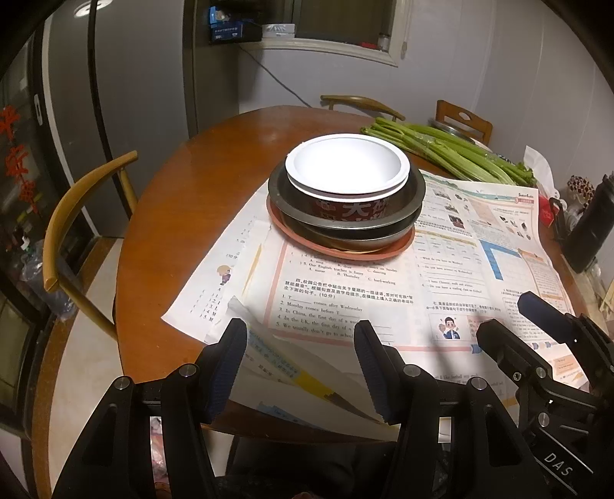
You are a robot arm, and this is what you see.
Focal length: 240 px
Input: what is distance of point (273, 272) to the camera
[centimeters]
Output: 20.7
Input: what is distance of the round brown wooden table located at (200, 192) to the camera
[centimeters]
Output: 28.2
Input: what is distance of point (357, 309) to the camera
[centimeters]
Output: 19.0
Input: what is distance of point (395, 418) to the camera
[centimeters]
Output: 6.3
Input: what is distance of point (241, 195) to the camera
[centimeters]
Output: 28.2
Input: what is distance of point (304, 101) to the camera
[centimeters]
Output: 119.3
